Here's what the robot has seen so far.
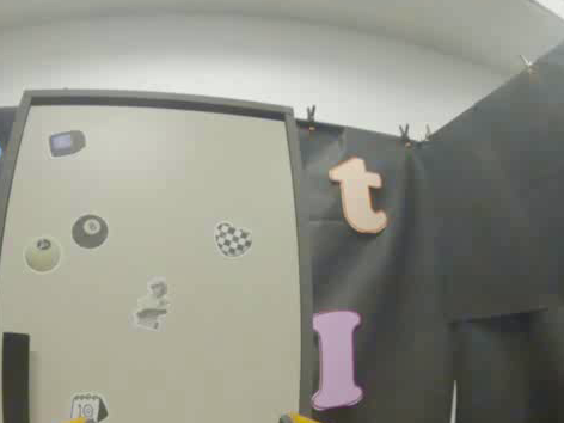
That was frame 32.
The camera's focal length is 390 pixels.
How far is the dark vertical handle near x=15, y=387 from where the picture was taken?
11.5 in or so.
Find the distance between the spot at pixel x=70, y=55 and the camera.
About 71.0 in from the camera.
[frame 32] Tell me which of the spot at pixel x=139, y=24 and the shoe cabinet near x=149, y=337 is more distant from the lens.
The farther one is the spot at pixel x=139, y=24.
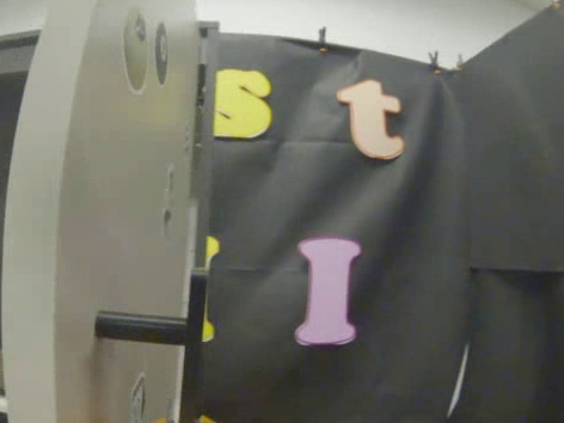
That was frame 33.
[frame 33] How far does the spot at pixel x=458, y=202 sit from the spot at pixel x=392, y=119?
The distance is about 12.7 in.
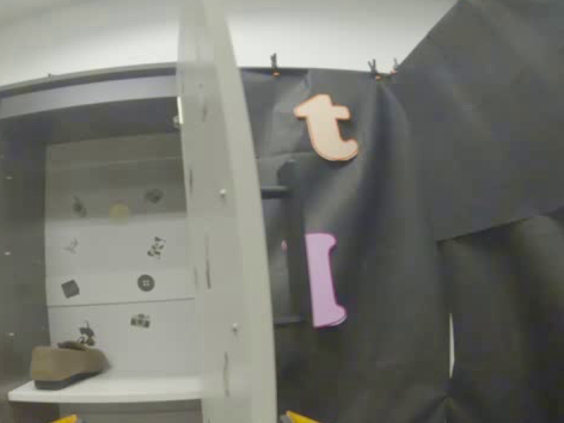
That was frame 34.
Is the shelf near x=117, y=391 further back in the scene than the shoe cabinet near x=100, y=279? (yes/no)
no
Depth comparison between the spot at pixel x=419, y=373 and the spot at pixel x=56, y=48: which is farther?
I think the spot at pixel x=56, y=48.
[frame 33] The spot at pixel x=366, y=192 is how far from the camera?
That's 42.0 in.
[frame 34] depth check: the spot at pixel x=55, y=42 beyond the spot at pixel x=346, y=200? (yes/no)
yes
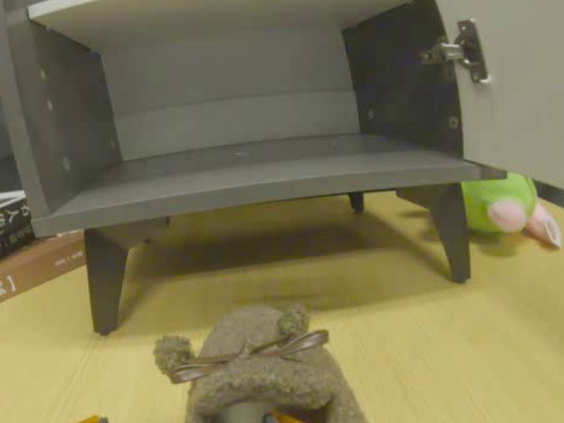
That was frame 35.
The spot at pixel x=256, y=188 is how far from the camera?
The depth is 10.0 in.
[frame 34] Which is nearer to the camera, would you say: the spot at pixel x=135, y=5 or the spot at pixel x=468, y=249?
the spot at pixel x=468, y=249
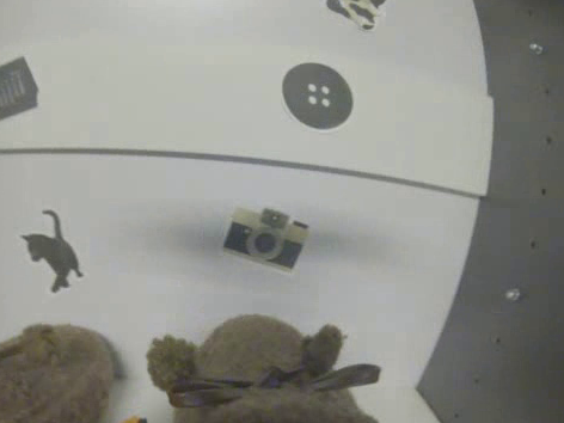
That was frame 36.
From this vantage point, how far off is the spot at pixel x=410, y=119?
The depth is 8.4 in.
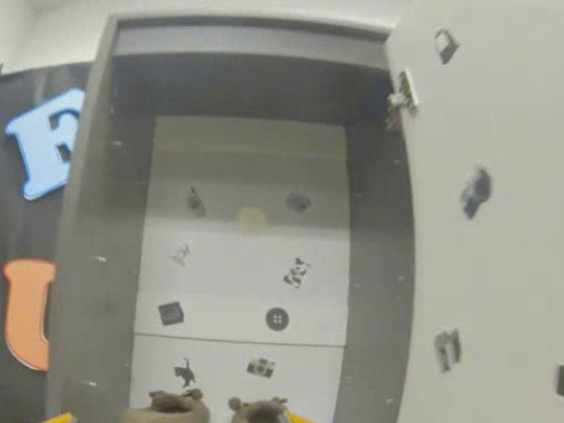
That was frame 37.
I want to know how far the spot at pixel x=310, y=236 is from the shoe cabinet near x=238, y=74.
~12.7 in
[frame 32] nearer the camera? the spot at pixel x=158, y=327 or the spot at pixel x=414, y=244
The spot at pixel x=158, y=327, it seems.
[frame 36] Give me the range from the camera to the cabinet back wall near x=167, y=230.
It's 8.0 in away.
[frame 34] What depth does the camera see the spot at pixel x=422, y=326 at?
Its depth is about 45.3 in.
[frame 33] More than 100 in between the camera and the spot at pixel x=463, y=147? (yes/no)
no
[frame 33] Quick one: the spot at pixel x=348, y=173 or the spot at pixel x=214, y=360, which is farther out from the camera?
The spot at pixel x=348, y=173 is the more distant one.
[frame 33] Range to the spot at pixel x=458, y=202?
I'd estimate 41.9 in.
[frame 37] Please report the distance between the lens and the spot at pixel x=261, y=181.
Depth: 27.4 in.
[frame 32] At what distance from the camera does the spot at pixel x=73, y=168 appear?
Roughly 17.0 in from the viewpoint.
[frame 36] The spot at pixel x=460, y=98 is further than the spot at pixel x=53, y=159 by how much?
I'd say 1.2 in.
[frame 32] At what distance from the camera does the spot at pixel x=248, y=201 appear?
Somewhere near 19.3 in.
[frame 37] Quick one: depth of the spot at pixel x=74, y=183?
Depth: 14.2 in.
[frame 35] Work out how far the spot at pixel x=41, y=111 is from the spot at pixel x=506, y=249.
Roughly 19.7 in in a straight line.
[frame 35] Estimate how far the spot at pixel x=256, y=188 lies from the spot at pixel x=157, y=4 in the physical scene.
Roughly 8.8 in in a straight line.
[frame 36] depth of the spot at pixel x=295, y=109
I'd estimate 8.0 in.
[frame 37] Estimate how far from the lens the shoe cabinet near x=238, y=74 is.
20.5 in.
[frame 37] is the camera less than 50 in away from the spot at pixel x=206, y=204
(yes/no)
yes
